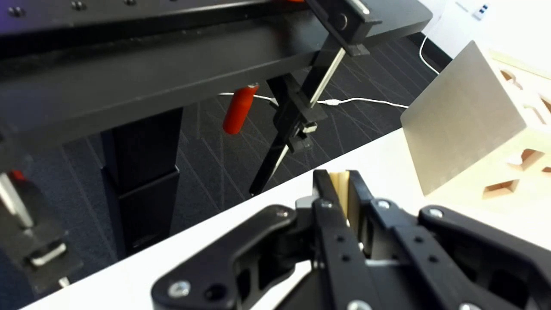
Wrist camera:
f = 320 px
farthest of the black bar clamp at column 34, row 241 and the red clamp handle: the red clamp handle
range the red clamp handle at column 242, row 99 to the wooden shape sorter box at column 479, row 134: 25.7 cm
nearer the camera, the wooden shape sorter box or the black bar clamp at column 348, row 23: the black bar clamp
